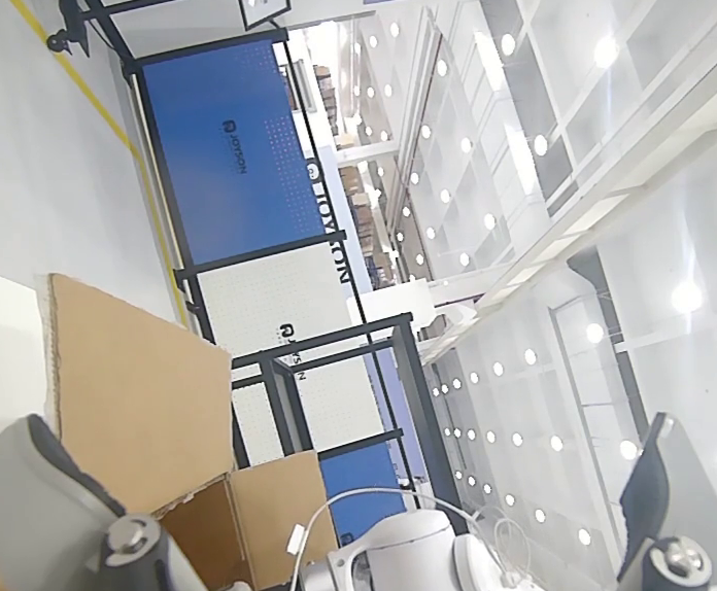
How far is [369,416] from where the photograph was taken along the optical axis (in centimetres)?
309.1

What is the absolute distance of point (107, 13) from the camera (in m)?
3.09

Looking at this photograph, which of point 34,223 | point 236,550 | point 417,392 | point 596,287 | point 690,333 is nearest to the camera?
point 236,550

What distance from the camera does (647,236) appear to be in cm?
507.9

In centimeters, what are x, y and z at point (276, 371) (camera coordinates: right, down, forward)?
(-19.6, 18.1, 119.8)

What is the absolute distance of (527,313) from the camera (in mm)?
6590

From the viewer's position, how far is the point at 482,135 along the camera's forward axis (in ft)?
19.91

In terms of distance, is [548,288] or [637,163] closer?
[637,163]

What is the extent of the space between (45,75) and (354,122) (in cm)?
399.9

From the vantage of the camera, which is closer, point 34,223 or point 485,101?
point 34,223

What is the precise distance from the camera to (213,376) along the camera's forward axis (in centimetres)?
43.7

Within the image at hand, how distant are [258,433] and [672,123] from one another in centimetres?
424.0

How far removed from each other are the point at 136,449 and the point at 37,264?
1.88 metres

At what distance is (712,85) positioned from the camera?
397.2cm

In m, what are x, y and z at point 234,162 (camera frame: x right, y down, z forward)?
(-0.785, -0.834, 3.460)

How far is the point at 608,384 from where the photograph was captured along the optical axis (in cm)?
547.4

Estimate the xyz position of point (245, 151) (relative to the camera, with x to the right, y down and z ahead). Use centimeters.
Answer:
(-71.5, -90.3, 347.9)

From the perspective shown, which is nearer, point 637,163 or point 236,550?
point 236,550

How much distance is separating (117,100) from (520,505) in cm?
638.9

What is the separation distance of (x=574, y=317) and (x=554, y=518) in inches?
106.89

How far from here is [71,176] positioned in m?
2.34

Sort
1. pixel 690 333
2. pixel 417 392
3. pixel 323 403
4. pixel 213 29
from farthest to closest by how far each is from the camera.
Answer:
pixel 690 333 > pixel 213 29 > pixel 323 403 > pixel 417 392

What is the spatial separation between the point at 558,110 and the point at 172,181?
405.3 centimetres
